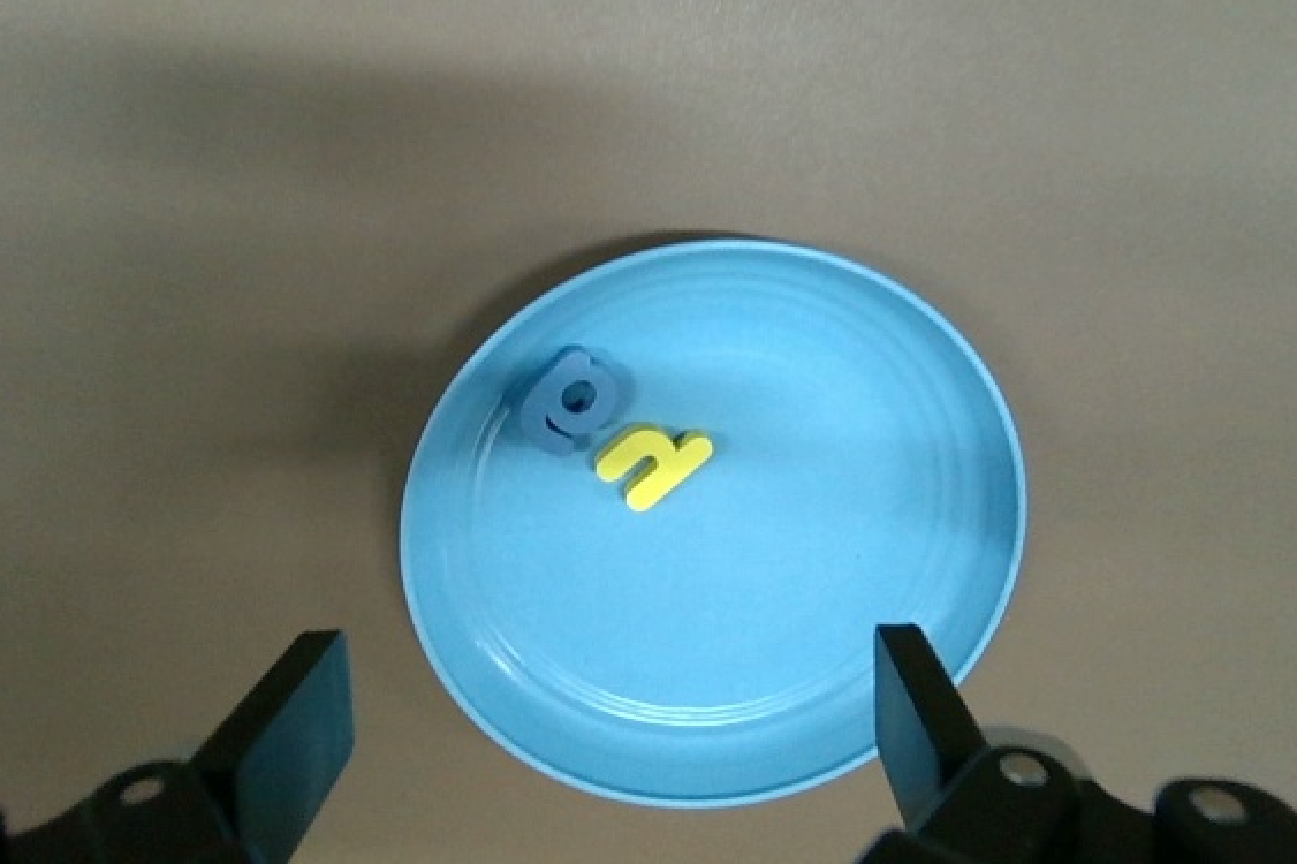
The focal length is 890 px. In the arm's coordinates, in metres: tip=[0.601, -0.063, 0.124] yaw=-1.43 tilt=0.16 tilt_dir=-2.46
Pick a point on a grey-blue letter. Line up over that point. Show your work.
Grey-blue letter: at (572, 397)
Going straight down, the gripper lands at: (602, 413)
Gap right in the picture ≈ -0.008 m
Gap up in the picture ≈ 0.004 m
Picture right, in the arm's axes = (cos(yaw), sin(yaw)) = (cos(-1.43), sin(-1.43)) = (0.140, -0.990)
Picture up, in the arm's axes = (-sin(yaw), cos(yaw)) = (0.990, 0.140)
Move = gap right × picture right + gap up × picture up = -0.008 × (0.140, -0.990) + 0.004 × (0.990, 0.140) = (0.003, 0.008) m
Goal = tip + move = (0.601, -0.063) + (0.003, 0.008) = (0.604, -0.055) m
Length of the move = √(0.003² + 0.008²) = 0.009 m
Lined up already (within 0.02 m)? 0.009 < 0.02, so yes
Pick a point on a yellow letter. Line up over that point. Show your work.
Yellow letter: at (653, 466)
Going straight down, the gripper lands at: (602, 413)
Gap right in the picture ≈ 0.015 m
Gap up in the picture ≈ -0.019 m
Picture right, in the arm's axes = (cos(yaw), sin(yaw)) = (cos(-1.43), sin(-1.43)) = (0.140, -0.990)
Picture up, in the arm's axes = (-sin(yaw), cos(yaw)) = (0.990, 0.140)
Move = gap right × picture right + gap up × picture up = 0.015 × (0.140, -0.990) + (-0.019) × (0.990, 0.140) = (-0.017, -0.018) m
Goal = tip + move = (0.601, -0.063) + (-0.017, -0.018) = (0.584, -0.081) m
Length of the move = √((-0.017)² + (-0.018)²) = 0.025 m
Lined up already (within 0.02 m)? 0.025 ≥ 0.02, so no
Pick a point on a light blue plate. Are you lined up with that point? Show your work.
Light blue plate: at (851, 494)
Going straight down, the gripper lands at: (602, 413)
Gap right in the picture ≈ 0.083 m
Gap up in the picture ≈ -0.036 m
Picture right, in the arm's axes = (cos(yaw), sin(yaw)) = (cos(-1.43), sin(-1.43)) = (0.140, -0.990)
Picture up, in the arm's axes = (-sin(yaw), cos(yaw)) = (0.990, 0.140)
Move = gap right × picture right + gap up × picture up = 0.083 × (0.140, -0.990) + (-0.036) × (0.990, 0.140) = (-0.024, -0.087) m
Goal = tip + move = (0.601, -0.063) + (-0.024, -0.087) = (0.577, -0.150) m
Length of the move = √((-0.024)² + (-0.087)²) = 0.090 m
Lined up (within 0.02 m)? 0.090 ≥ 0.02, so no
